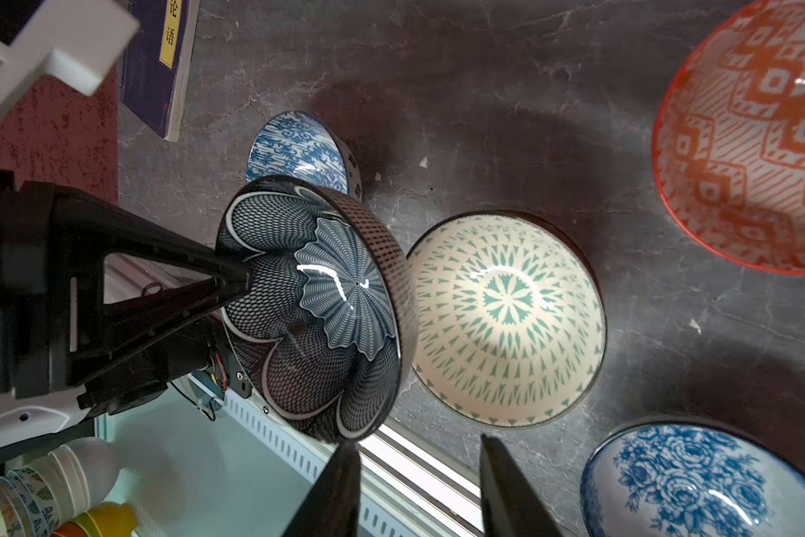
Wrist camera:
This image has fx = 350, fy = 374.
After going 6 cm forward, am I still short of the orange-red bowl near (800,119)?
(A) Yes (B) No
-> A
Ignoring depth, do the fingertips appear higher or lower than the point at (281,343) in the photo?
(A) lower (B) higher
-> A
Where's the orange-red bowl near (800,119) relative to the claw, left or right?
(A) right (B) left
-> A
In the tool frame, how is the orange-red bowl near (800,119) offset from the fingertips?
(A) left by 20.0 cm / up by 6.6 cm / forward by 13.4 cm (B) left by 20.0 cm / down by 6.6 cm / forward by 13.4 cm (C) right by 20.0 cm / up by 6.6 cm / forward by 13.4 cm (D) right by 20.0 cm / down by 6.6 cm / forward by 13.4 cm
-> C
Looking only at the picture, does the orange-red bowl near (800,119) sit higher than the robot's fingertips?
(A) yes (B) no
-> A
